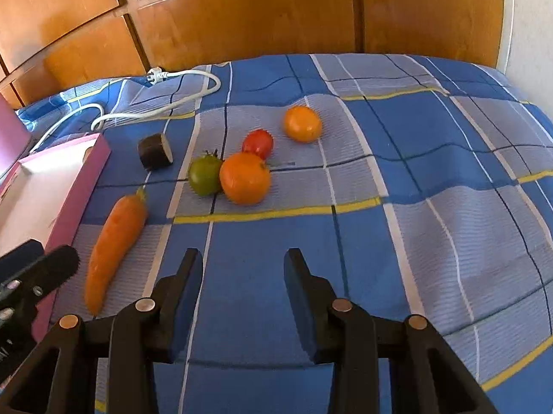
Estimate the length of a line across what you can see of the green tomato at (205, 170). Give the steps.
Physical span ≈ 3.5 cm
Edges: (205, 153), (205, 196)
Apparent span = 196 - 153 = 43 px
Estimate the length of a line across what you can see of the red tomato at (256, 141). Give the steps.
Physical span ≈ 2.7 cm
Edges: (245, 137), (273, 148)
Apparent span = sqrt((273 - 245)^2 + (148 - 137)^2) = 30 px
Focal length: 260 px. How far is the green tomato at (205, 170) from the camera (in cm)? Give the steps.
Distance = focal length * physical span / apparent span = 260 * 3.5 / 43 = 21.2 cm
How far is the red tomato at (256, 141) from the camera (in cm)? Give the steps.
Distance = focal length * physical span / apparent span = 260 * 2.7 / 30 = 23.4 cm
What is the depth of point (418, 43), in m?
0.36
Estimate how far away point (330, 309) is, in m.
0.08
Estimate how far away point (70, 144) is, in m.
0.29
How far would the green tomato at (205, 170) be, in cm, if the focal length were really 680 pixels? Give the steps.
Distance = focal length * physical span / apparent span = 680 * 3.5 / 43 = 55.3 cm
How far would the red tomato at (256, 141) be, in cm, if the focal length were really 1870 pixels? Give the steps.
Distance = focal length * physical span / apparent span = 1870 * 2.7 / 30 = 168.3 cm
